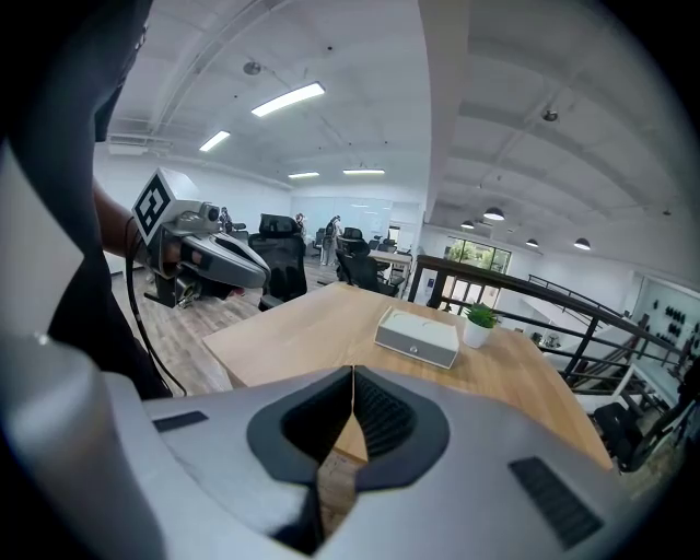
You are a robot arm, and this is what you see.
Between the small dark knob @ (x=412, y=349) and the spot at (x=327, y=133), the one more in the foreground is the small dark knob @ (x=412, y=349).
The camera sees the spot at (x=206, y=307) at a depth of 184 centimetres.
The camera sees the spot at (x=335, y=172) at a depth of 485 centimetres.
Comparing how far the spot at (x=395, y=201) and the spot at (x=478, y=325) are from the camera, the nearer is the spot at (x=478, y=325).
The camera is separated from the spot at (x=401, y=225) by 497 centimetres.
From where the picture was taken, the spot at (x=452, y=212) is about 498 centimetres away.
